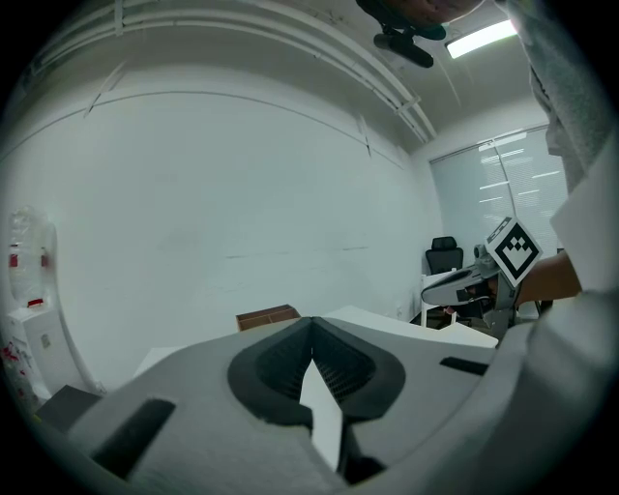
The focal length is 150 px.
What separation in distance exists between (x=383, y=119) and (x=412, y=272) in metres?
2.496

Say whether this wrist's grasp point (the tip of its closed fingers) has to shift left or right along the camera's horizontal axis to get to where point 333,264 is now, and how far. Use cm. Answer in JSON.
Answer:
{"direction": "right", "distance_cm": 15.3}

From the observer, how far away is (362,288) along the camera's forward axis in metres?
1.099

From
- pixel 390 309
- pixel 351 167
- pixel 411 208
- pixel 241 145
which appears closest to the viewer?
pixel 241 145

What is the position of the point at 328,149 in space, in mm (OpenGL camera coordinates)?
(156, 786, -1053)

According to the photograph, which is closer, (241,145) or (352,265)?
(241,145)

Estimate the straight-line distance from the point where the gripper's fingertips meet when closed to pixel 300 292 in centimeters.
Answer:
74.8

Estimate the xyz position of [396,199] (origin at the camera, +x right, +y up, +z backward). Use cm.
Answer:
(103.8, 55.6, -155.2)

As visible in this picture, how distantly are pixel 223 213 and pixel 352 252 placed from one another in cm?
88.0

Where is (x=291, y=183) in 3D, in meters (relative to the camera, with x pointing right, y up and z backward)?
(-0.108, 0.390, -0.858)

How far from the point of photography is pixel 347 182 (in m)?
1.122

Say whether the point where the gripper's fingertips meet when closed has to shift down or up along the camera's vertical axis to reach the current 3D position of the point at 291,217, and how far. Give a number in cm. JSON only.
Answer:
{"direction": "up", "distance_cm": 22.3}

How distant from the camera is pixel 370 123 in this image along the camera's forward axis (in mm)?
1561

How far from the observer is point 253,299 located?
2.269ft

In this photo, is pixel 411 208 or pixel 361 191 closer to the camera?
pixel 361 191

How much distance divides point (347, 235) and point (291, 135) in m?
0.834

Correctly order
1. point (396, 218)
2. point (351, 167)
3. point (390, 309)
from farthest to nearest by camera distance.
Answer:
point (396, 218) > point (390, 309) > point (351, 167)

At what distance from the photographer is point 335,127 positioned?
3.750ft

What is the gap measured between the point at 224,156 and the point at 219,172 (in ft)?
0.367

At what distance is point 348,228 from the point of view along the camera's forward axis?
107.0 cm

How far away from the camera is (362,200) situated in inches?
46.95

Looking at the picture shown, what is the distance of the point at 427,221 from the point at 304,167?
232.5 cm

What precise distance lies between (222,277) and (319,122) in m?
1.397

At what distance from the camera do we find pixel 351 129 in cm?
130.4

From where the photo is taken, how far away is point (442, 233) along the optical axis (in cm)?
187.0

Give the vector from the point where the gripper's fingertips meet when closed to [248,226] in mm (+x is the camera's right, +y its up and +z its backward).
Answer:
(-319, 152, -600)

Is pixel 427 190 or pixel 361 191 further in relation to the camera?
pixel 427 190
